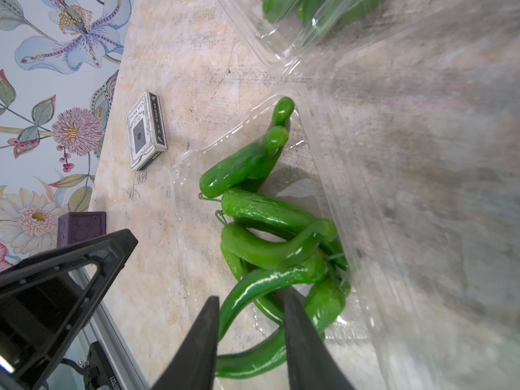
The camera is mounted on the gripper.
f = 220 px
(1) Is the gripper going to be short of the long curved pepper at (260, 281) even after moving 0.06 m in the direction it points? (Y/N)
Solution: N
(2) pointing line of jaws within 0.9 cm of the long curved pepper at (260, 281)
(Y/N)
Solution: N
